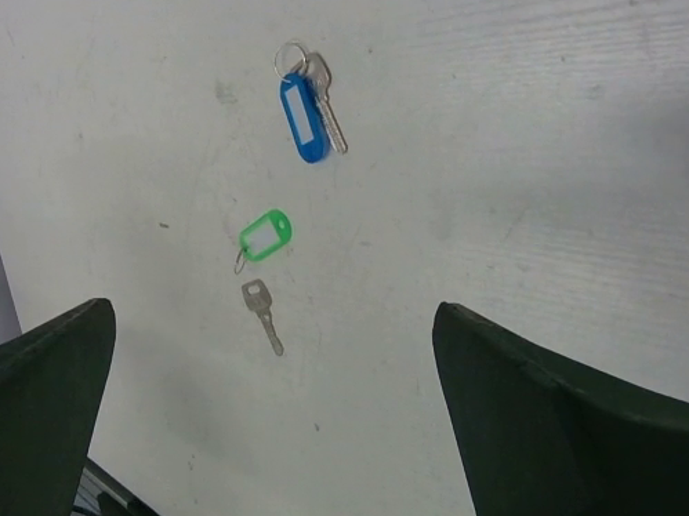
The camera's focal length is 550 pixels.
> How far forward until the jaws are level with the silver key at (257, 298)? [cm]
12.3cm
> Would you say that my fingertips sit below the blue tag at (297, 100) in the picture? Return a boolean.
True
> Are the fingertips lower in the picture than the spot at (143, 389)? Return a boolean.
False
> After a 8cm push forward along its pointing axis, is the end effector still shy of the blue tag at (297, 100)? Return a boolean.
True
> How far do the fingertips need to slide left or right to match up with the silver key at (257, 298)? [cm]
Left: 1.5cm
